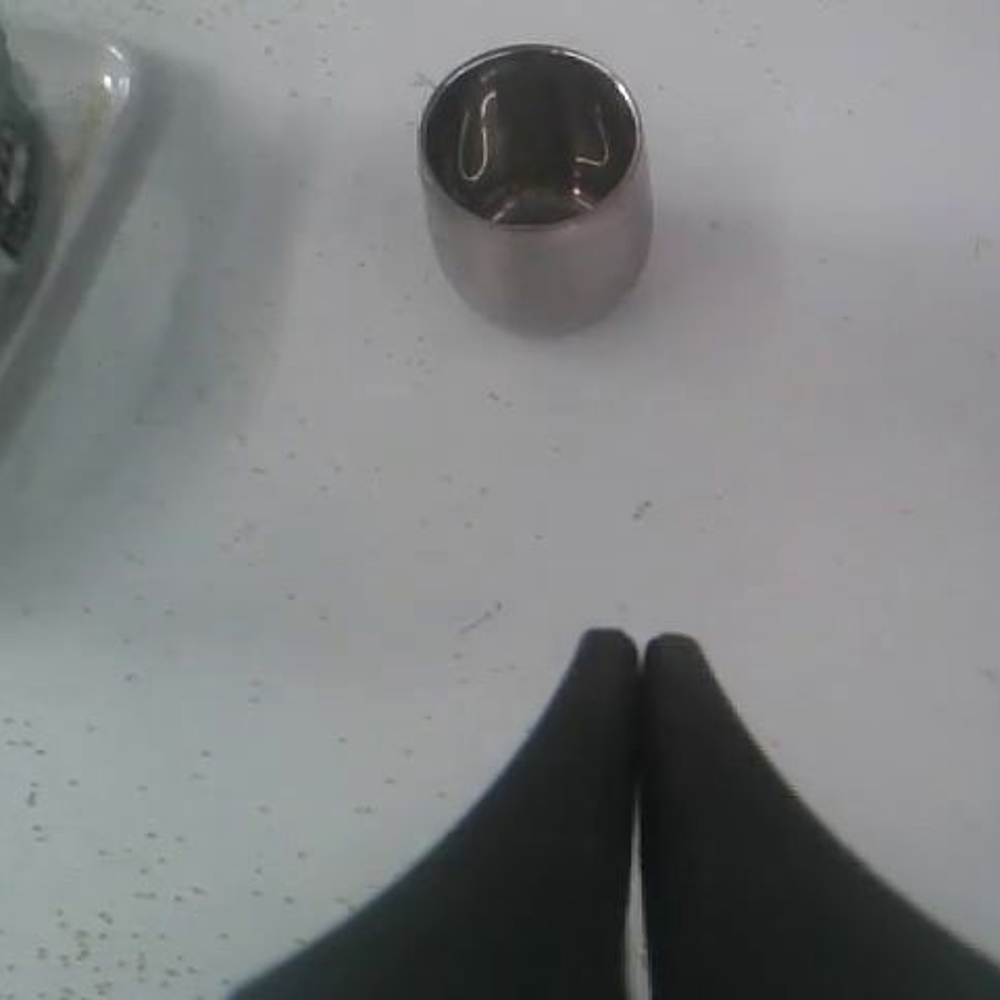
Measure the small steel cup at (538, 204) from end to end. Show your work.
Real size ≈ 8.8 cm
Opposite edges: (516, 45), (556, 330)
Apparent size = √((556 - 516)² + (330 - 45)²) = 288 px
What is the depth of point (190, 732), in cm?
31.6
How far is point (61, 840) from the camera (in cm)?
30.5
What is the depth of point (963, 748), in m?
0.312
